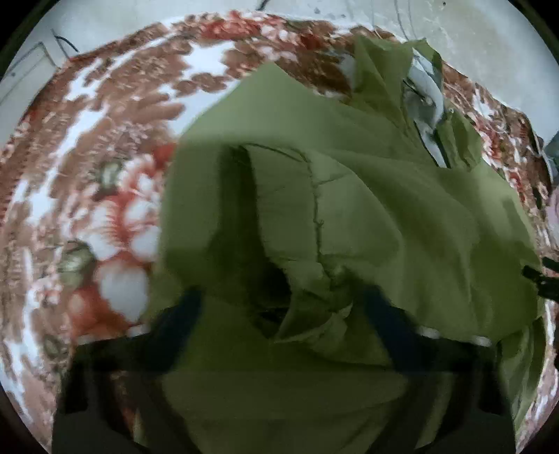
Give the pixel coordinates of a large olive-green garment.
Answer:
(384, 209)

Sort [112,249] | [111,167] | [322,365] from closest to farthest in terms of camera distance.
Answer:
[322,365] → [112,249] → [111,167]

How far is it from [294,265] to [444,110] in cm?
37.2

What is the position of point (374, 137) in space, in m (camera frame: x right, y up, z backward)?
(0.103, 0.104, -0.211)

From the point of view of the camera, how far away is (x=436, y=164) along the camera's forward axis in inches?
8.93

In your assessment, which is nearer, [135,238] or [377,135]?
[135,238]

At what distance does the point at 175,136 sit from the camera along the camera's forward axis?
0.647ft

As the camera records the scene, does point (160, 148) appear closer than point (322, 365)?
No

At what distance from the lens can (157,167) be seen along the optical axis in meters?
0.18

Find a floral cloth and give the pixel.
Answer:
(87, 174)

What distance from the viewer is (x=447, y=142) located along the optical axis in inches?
9.52

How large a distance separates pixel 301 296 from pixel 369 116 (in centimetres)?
23.3

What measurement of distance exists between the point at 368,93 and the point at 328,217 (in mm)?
233

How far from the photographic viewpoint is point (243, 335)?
12.3 centimetres

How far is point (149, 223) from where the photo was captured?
15.5 cm

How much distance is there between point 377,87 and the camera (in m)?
0.23

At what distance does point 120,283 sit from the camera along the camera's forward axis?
133mm

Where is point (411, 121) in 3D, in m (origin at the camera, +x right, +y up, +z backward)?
(0.192, 0.163, -0.249)

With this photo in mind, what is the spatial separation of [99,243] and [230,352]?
15.0cm
